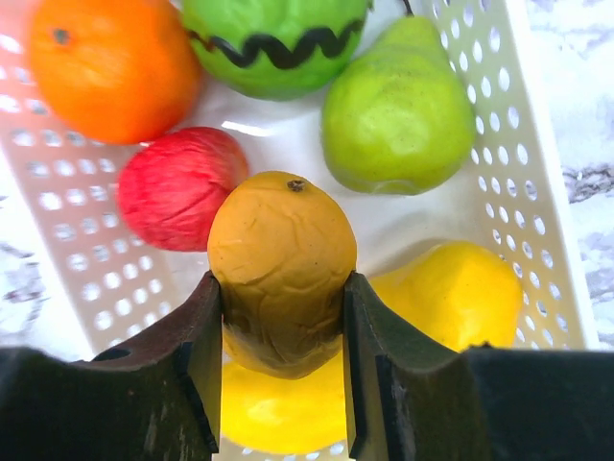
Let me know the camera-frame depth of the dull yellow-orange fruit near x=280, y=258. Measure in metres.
About 0.118 metres from the camera.
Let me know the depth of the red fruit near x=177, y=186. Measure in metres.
About 0.168 metres from the camera.
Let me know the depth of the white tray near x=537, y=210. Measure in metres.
About 0.148 metres from the camera.
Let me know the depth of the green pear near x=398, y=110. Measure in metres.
About 0.150 metres from the camera.
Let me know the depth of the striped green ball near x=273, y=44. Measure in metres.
About 0.141 metres from the camera.
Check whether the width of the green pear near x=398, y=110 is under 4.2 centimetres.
No.
